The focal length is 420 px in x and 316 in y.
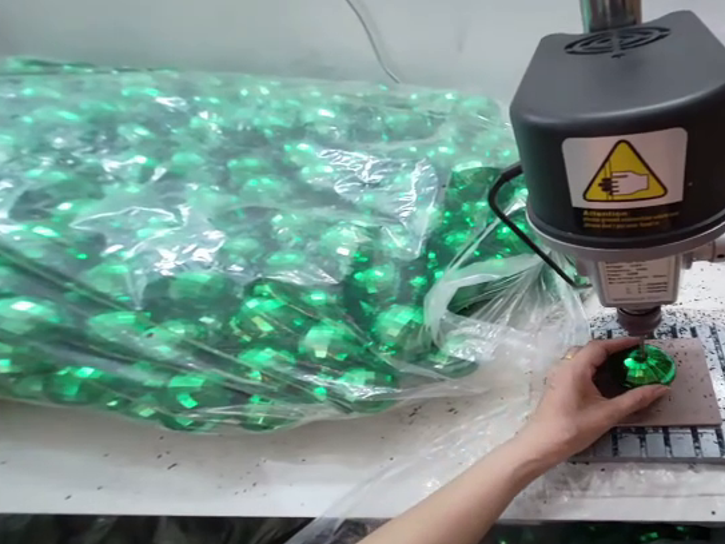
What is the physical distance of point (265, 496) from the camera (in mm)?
462

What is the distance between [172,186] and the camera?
508 millimetres

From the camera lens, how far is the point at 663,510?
0.796 feet

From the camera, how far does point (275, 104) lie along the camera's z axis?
2.027ft

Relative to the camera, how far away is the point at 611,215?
0.432 ft

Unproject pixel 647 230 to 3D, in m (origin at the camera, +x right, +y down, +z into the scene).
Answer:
(0.098, -0.022, 0.128)

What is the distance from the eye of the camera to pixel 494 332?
14.50 inches

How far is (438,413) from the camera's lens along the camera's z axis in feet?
1.420

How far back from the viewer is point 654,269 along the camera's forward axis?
0.559 ft

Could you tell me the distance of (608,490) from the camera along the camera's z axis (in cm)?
27.7
